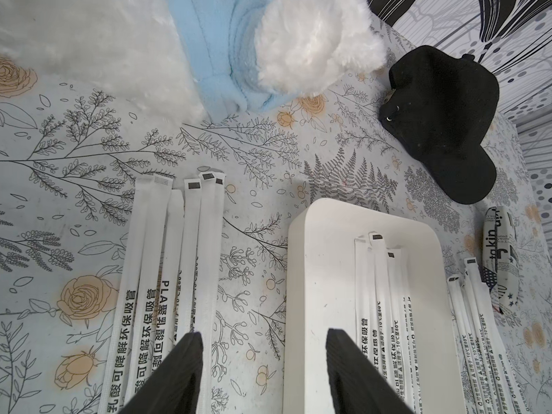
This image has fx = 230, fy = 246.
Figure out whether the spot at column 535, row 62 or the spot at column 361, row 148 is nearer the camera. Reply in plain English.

It looks like the spot at column 361, row 148 is nearer.

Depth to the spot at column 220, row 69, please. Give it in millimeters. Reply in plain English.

The camera is 146 mm from the spot at column 220, row 69.

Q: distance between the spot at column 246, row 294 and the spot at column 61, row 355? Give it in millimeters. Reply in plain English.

About 124 mm apart.

